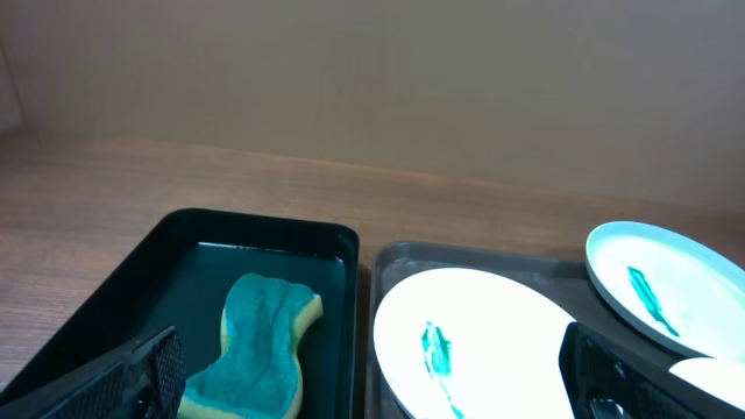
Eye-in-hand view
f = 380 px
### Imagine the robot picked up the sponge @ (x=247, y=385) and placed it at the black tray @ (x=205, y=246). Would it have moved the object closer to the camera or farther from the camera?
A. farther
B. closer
A. farther

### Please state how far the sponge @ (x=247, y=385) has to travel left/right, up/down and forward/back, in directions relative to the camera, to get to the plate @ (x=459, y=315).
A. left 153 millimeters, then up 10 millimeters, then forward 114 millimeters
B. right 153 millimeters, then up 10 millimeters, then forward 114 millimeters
B. right 153 millimeters, then up 10 millimeters, then forward 114 millimeters

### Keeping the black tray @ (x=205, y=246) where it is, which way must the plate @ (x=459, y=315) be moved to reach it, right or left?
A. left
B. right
A. left

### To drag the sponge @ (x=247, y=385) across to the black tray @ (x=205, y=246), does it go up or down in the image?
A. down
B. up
B. up

